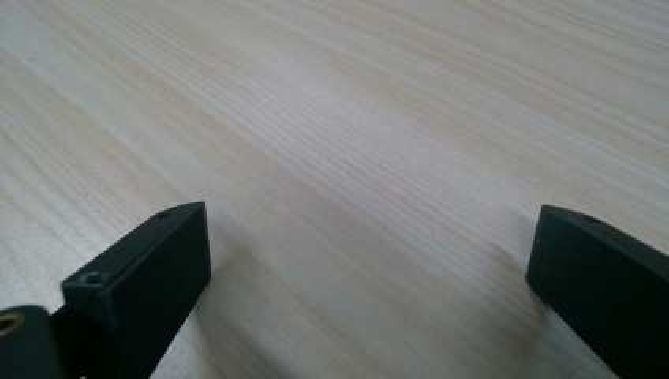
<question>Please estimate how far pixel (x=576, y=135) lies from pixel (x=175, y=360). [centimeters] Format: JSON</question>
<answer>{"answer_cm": 14.6}</answer>
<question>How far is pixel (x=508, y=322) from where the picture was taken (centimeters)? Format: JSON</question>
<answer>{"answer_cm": 9.3}</answer>
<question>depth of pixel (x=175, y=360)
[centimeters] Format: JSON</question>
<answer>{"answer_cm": 9.0}</answer>
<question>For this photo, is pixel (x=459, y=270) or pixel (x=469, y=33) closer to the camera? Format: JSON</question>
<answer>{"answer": "pixel (x=459, y=270)"}</answer>
